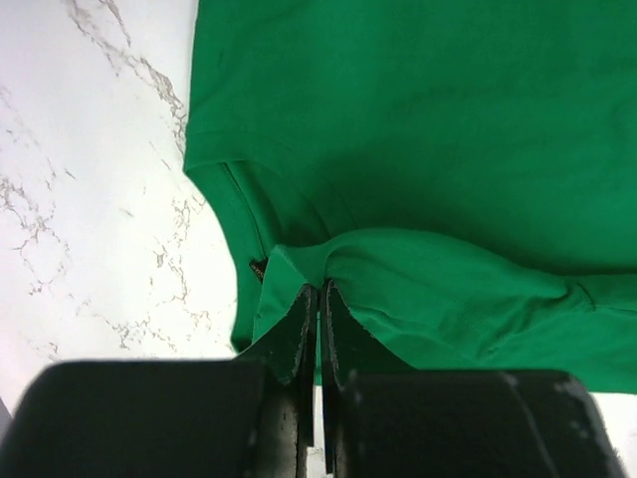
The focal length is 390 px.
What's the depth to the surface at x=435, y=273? 21.8 cm.
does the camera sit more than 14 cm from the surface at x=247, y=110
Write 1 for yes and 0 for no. 1
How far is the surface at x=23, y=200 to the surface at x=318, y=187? 21.8 cm.
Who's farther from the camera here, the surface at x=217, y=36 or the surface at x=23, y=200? The surface at x=23, y=200.
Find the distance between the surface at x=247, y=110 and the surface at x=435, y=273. 14.1 cm.
